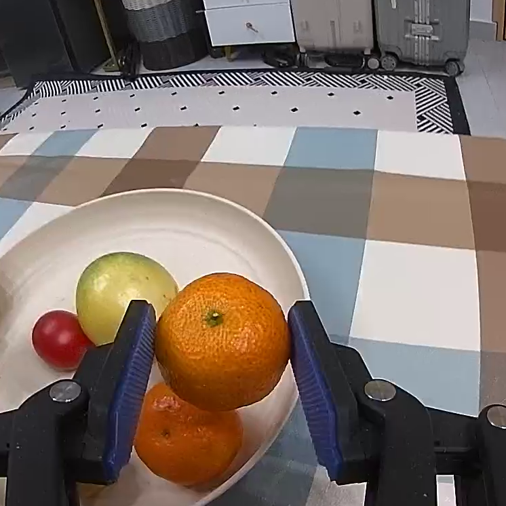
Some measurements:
(1) In the picture, would the cherry tomato at (59, 340) be moved right or left to get to the orange at (221, 334)?
Solution: right
(2) Given a maximum jaw aperture of 8.1 cm, is the orange at (221, 334) narrow enough to be grasped between the jaws? Answer yes or no.
Solution: yes
(3) Quick one: is the orange at (221, 334) farther from the lens than the cherry tomato at (59, 340), or closer?
Solution: closer
